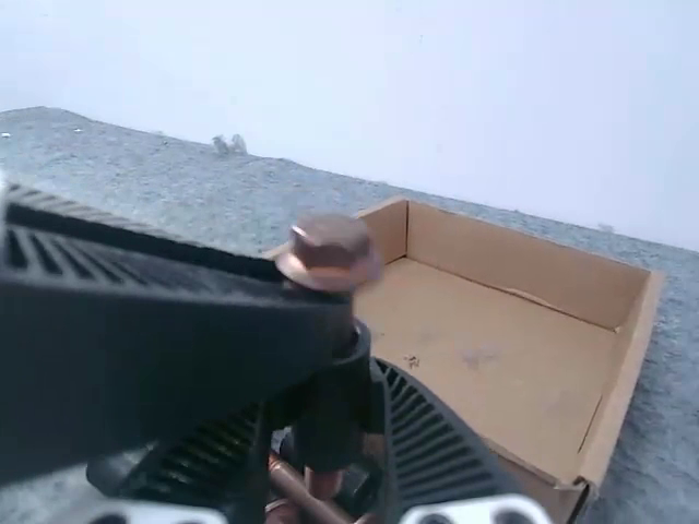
What is the distance between the camera and the plain white wall located at 437,88? Answer in meters. Round it. Leave out the unit.
=> 0.40
What is the distance between the camera and pixel 372,105? Answer in meters. Round it. Leave out the unit.
=> 0.43
What is the distance between the camera and pixel 442,381? Answer in meters. Round it. Leave out the unit.
=> 0.22
What is the distance between the camera and pixel 172,67? Answer in meters. Round it. Leave out the unit.
=> 0.50
What is the distance between the camera and pixel 464,265? Answer in meters. Round it. Leave out the unit.
=> 0.30
What is the distance between the camera and pixel 21,75? Answer in meters. Round it. Leave out the unit.
=> 0.61
Checking: how far is pixel 170,504 from my camera right now? Answer in meters. Round it. Leave out the unit.
=> 0.07
